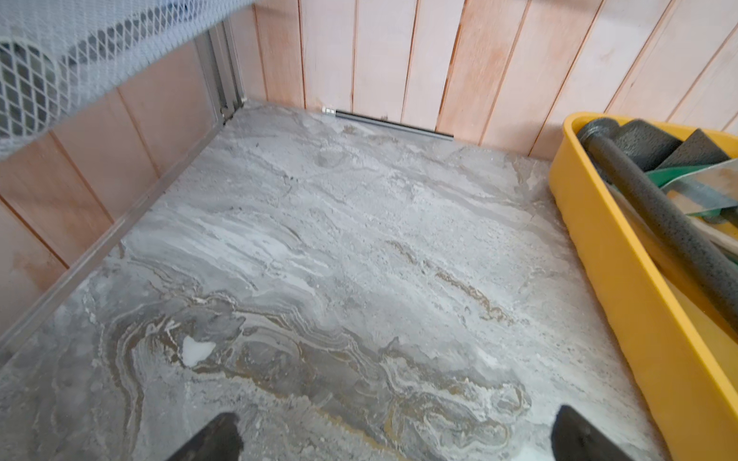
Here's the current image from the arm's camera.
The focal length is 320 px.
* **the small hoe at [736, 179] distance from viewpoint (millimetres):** 294
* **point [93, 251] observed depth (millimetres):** 267
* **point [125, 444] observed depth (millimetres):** 184
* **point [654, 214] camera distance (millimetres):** 230
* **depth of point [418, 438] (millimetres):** 191
